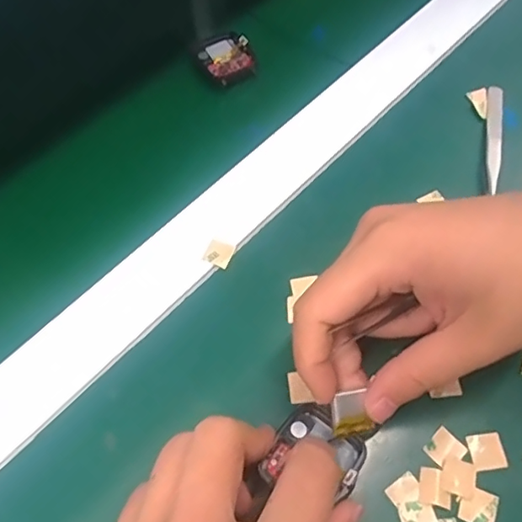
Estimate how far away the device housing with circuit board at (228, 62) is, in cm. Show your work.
Edges: (199, 67), (250, 46)
Actual span ≈ 3.8 cm
Apparent span = sqrt((250 - 199)^2 + (67 - 46)^2) = 55 px
Focal length ≈ 550 px
Depth = focal length * actual span / apparent span = 550 * 3.8 / 55 = 38.0 cm
